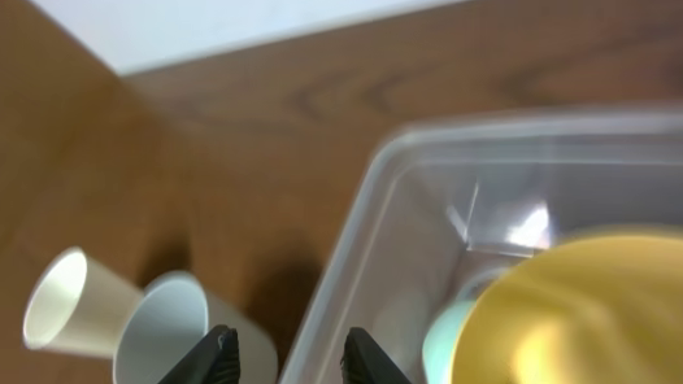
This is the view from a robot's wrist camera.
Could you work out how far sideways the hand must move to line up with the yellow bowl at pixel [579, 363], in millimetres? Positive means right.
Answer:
+112
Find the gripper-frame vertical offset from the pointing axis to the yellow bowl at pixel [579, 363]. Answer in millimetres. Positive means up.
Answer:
-50
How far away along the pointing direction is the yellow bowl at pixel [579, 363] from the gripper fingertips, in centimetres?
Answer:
5.0
